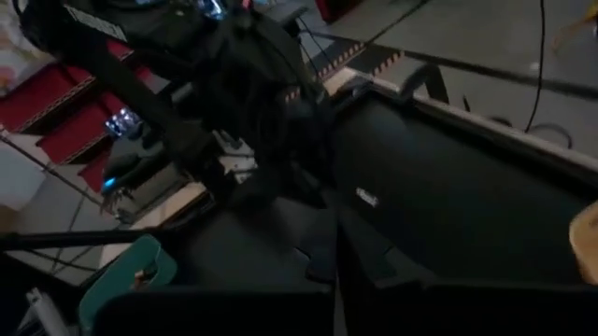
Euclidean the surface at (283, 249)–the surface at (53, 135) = 8.3 ft
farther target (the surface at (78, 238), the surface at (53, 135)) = The surface at (53, 135)
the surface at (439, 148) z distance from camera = 1.5 ft
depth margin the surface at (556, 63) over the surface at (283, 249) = 3.6 ft
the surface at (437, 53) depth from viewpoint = 6.9 ft
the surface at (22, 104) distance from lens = 6.7 ft
